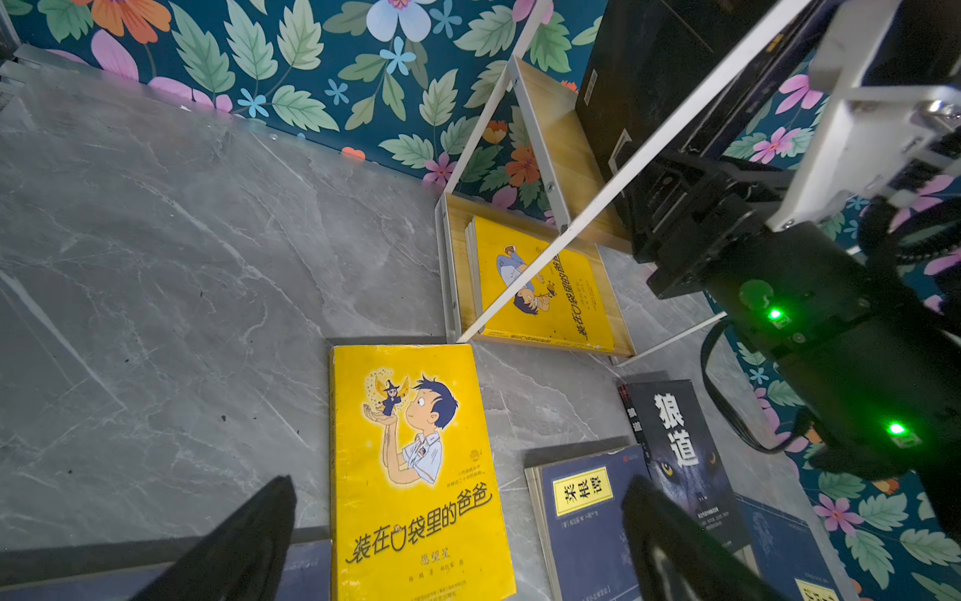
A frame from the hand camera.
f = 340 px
Question: If the navy book at pixel (578, 489) is towed to the right on screen, is it being pulled toward the yellow book at pixel (415, 497)?
(A) no
(B) yes
Answer: (A)

Question: Which of the navy book at pixel (578, 489) or the yellow book at pixel (415, 497) does not have the other one to its left, from the camera's view?
(A) the yellow book
(B) the navy book
Answer: (A)

